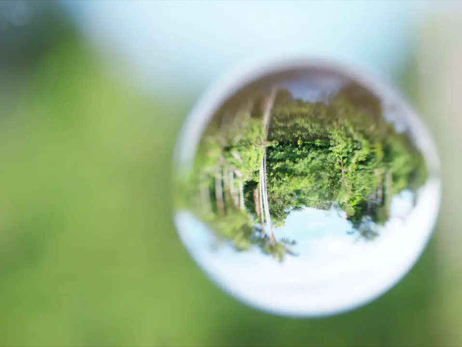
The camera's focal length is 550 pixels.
Exceeds 5 centimetres in width: the glass sphere near (305, 186)?

yep

How far is the glass sphere near (305, 186) from me, looking through this camera? No need to be exact. Say it as you would aloud.

sixteen centimetres

